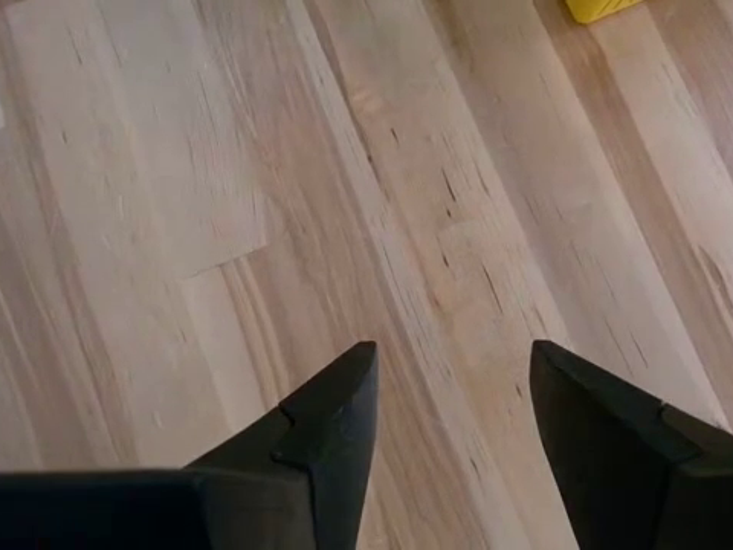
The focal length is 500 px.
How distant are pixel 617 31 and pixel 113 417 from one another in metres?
0.26

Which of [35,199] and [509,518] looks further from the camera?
[35,199]

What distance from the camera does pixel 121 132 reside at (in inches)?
8.33

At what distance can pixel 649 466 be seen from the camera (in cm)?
5.9

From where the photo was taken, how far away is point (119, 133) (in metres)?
0.21

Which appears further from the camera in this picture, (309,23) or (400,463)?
(309,23)

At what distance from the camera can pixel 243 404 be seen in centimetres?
19.4

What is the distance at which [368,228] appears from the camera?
0.648 feet

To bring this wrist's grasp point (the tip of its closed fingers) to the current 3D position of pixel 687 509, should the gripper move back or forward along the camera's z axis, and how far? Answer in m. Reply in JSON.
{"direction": "back", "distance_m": 0.056}

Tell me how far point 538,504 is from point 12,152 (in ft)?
0.82

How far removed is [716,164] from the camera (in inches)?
7.34

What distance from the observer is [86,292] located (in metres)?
0.20

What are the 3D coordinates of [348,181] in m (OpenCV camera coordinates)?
(-0.006, -0.038, 0.200)

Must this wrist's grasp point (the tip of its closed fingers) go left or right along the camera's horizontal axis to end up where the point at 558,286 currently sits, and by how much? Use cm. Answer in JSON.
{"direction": "right", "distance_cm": 5.4}

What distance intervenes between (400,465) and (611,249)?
0.384 feet

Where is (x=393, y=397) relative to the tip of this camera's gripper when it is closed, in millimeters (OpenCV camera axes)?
(-11, 28, 81)

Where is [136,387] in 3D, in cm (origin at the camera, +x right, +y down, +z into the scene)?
(-8.7, 4.3, 19.9)

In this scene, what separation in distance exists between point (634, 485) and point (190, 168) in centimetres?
19.3

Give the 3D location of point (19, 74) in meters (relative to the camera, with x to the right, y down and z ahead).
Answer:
(-0.143, -0.083, 0.219)

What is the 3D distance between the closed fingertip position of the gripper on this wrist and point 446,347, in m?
0.08

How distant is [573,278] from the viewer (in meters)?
0.19

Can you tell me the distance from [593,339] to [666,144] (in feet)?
0.28

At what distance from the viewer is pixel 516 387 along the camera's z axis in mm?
185

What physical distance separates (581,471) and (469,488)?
11.4cm
